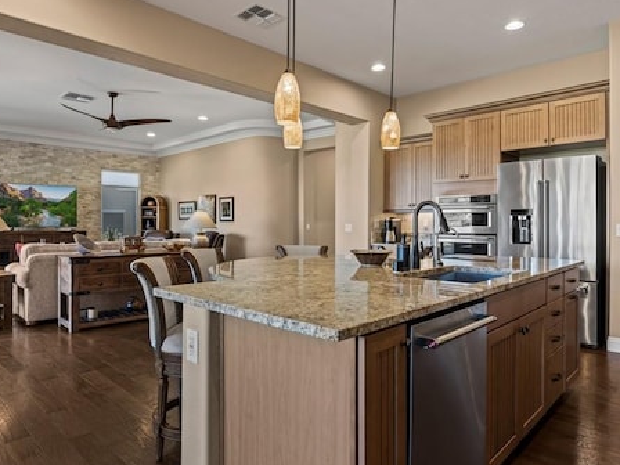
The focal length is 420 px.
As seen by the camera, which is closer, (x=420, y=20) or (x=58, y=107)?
(x=420, y=20)

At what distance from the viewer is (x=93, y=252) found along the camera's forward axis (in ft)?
16.7

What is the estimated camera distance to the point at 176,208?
10536 mm

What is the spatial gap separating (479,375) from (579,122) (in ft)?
12.7

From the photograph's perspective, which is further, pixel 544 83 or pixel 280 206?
pixel 280 206

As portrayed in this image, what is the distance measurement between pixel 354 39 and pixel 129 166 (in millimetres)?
8040

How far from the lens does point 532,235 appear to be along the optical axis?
4.44m

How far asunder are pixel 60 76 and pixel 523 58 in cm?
579

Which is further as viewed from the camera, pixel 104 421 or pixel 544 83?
pixel 544 83

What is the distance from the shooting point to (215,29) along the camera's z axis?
3.95 metres

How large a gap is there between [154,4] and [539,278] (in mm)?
3584

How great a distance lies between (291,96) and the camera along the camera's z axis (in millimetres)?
2538

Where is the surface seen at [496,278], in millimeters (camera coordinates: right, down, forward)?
(945, 232, 2142)

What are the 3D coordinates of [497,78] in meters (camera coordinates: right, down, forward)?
(2.32, -1.92, 5.15)

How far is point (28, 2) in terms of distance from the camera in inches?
112

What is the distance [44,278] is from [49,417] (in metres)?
2.94

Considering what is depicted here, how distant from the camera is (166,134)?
9.53 metres

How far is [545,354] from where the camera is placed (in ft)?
7.97

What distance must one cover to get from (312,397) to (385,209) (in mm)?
5081

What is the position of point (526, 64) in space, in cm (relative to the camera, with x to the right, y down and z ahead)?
(251, -195, 481)

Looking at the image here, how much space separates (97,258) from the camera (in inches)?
195

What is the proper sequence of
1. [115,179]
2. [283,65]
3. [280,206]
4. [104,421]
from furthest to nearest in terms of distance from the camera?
1. [115,179]
2. [280,206]
3. [283,65]
4. [104,421]

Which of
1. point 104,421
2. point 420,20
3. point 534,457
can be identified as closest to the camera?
point 534,457
